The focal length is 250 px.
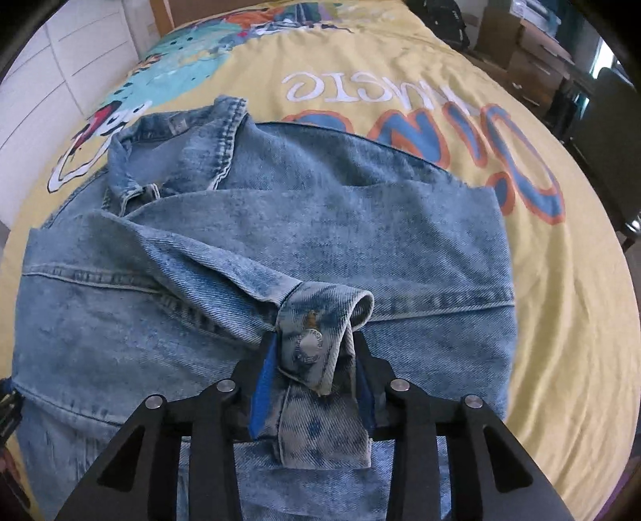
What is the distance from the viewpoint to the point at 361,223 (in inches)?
5.74

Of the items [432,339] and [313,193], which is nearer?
[432,339]

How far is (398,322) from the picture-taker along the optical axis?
120 millimetres

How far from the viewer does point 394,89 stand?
25.0 cm

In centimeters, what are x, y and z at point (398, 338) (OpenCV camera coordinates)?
(4.2, 3.2, 11.7)

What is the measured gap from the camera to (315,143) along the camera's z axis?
0.18m

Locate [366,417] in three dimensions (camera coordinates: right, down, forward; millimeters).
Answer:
(18, 50, 75)

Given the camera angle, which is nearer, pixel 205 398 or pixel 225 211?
pixel 205 398

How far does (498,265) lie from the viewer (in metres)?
0.12

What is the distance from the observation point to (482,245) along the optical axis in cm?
12.6

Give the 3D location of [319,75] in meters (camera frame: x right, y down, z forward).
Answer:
(0.005, -0.280, 0.268)

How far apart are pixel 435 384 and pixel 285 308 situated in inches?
3.34

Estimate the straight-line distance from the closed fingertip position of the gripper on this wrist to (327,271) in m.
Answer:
0.04

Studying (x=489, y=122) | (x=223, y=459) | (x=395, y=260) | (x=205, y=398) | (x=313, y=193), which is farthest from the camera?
(x=489, y=122)

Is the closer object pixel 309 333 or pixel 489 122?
pixel 309 333

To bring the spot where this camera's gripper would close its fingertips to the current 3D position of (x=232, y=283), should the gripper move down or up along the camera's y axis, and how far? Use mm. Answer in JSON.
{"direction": "up", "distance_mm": 32}

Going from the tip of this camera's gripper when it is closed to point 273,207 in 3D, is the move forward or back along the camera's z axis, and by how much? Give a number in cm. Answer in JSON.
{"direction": "forward", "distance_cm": 2.2}

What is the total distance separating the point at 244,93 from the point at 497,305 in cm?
34.9

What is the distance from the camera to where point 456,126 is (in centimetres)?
20.9

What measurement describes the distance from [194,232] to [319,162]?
102mm

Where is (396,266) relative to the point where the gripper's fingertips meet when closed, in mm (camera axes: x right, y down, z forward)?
(44, -41, 4)

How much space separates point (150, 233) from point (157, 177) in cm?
9.4

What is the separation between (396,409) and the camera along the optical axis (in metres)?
0.07

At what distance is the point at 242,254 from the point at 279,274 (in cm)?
2.9

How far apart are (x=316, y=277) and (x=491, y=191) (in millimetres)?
148

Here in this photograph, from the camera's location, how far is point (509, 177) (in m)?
0.17

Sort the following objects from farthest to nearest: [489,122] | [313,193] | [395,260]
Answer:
[489,122] → [313,193] → [395,260]
